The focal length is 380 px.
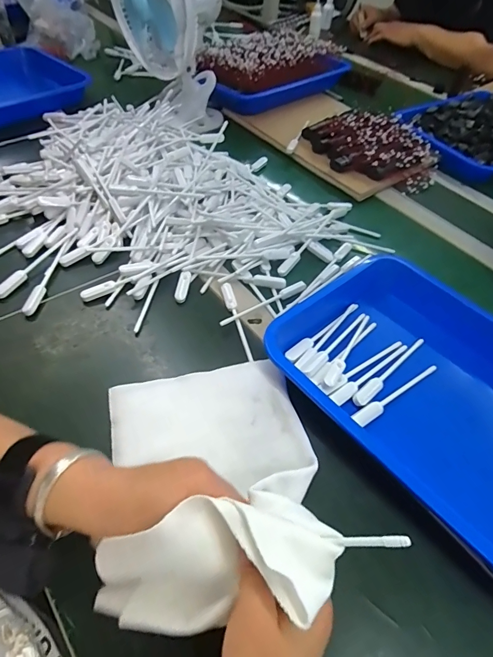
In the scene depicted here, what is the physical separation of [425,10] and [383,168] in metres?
0.98

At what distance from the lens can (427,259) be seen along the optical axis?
609 millimetres

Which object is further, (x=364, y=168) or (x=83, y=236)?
(x=364, y=168)

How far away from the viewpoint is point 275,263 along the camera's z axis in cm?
55.6

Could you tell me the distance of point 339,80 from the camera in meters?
0.96

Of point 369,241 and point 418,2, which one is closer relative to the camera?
point 369,241

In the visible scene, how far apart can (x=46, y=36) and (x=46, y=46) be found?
1.47 inches

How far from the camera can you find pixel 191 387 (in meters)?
0.41

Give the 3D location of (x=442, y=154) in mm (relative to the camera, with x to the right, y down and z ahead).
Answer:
(395, -349, 765)

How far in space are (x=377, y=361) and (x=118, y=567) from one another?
1.116 feet

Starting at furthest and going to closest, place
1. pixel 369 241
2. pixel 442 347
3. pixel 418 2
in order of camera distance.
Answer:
1. pixel 418 2
2. pixel 369 241
3. pixel 442 347

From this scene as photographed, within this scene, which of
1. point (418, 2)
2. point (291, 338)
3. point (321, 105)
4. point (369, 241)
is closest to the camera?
point (291, 338)

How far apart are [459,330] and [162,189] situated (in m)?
0.46

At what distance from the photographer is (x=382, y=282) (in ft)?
1.72

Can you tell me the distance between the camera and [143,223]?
555 millimetres

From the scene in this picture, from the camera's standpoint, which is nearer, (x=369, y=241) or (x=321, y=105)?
(x=369, y=241)

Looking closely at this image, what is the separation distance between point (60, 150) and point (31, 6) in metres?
0.69

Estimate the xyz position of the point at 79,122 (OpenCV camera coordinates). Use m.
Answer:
(-0.309, -0.381, 0.703)

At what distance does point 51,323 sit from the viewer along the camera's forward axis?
46.7 cm

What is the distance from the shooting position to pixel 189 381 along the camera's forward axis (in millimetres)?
420

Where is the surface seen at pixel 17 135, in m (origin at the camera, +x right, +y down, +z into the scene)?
(-0.425, -0.359, 0.706)

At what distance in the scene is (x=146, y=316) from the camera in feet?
1.55

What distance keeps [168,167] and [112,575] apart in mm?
550
